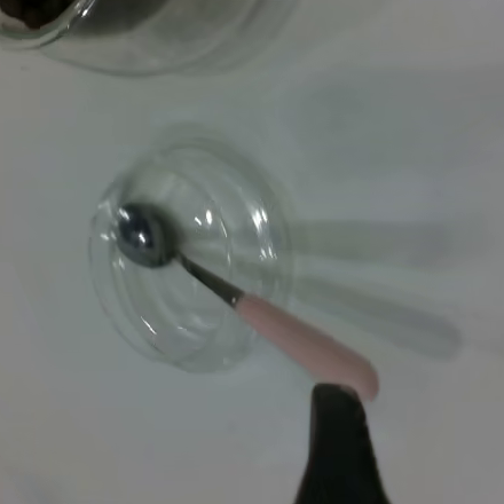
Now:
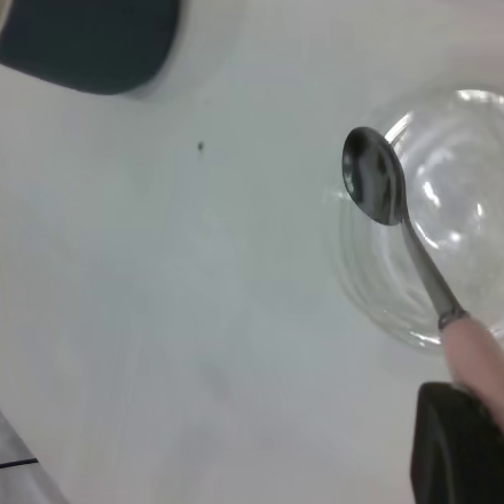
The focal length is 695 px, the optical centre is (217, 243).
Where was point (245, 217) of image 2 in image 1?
[33, 296]
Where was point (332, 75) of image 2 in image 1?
[71, 155]
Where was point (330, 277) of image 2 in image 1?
[119, 330]
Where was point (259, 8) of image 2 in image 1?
out of view
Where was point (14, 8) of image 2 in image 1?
out of view
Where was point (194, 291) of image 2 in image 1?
[6, 378]
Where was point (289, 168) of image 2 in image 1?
[59, 244]
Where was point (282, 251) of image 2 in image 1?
[74, 318]
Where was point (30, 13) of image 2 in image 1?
out of view
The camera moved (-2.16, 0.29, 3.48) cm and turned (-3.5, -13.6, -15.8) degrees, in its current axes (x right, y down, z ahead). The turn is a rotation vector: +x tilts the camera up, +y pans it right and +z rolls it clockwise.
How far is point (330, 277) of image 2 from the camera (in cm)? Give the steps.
In image 1: (119, 330)
Lens distortion: small
Corrected for the turn = (119, 330) rotated by (3.5, 13.6, 15.8) degrees = (269, 280)
Parallax in x = 269 - 330 = -61 px
Pixels from centre = 269 - 217 = 52 px
Depth = (focal length * move right - pixels from centre * move ahead) / parallax = (695 * (-2.16) - 52 * 3.48) / (-61) = (-1501.2 - 180.96) / (-61) = -1682.16 / (-61) = 27.6 cm
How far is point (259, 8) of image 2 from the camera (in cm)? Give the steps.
In image 1: out of view, so can't triangulate
Estimated depth ~ 32.1 cm
